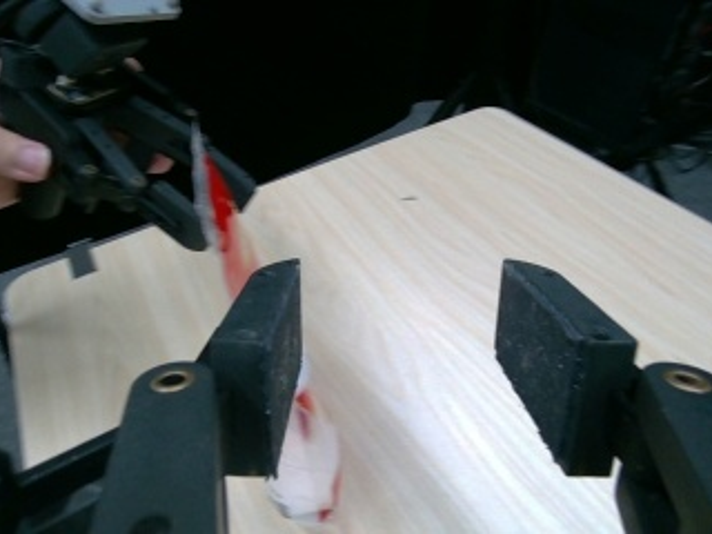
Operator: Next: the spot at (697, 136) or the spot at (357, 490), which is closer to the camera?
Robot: spot at (357, 490)
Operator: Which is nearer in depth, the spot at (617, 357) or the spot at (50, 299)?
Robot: spot at (617, 357)
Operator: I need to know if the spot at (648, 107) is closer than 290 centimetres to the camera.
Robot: yes
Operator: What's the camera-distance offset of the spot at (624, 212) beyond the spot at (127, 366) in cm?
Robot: 10.7
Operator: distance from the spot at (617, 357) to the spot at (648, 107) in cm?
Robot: 179.0
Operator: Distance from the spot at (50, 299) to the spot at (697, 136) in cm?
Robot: 199.0
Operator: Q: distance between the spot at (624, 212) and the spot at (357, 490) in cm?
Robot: 37.5
